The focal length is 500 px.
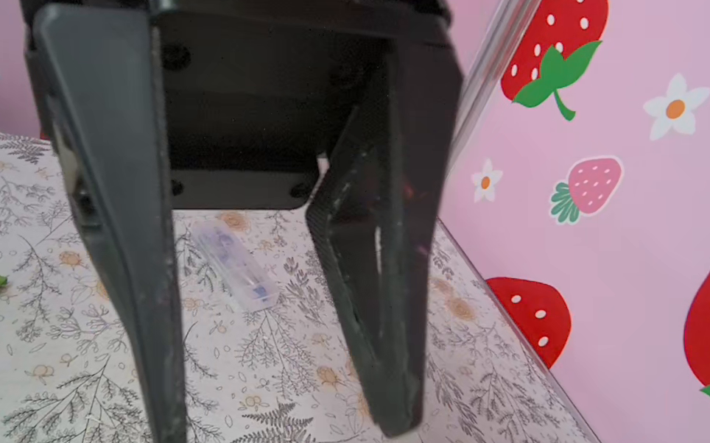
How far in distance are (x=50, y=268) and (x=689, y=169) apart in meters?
0.631

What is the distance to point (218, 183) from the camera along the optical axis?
14.3 centimetres

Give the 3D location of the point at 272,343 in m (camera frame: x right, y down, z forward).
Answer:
(-0.080, 0.110, 0.463)

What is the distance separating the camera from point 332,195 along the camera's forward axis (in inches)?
5.59

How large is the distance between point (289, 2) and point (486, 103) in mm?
744

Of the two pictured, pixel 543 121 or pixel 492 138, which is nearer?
pixel 543 121

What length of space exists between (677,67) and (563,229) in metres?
0.199

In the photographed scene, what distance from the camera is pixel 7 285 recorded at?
39.5cm

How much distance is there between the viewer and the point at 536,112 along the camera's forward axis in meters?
0.722

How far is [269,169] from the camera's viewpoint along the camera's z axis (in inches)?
5.77

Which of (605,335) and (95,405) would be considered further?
(605,335)

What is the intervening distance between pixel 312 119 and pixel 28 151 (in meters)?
0.558

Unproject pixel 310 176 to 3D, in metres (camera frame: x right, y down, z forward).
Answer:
(-0.014, -0.013, 0.153)

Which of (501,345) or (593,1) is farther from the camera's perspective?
(593,1)

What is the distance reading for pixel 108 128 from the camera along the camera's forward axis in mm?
85

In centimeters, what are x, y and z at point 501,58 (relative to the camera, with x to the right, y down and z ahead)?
(21.4, -22.5, 78.3)

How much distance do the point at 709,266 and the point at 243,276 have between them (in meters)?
0.458

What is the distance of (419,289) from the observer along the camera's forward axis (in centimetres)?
10.6

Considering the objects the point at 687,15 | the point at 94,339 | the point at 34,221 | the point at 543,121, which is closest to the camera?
the point at 94,339

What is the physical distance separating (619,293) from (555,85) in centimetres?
27.5

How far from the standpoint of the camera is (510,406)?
52.2 centimetres

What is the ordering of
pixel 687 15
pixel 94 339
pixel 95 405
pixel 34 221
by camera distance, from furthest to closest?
pixel 687 15, pixel 34 221, pixel 94 339, pixel 95 405

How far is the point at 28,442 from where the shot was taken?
30.2 centimetres
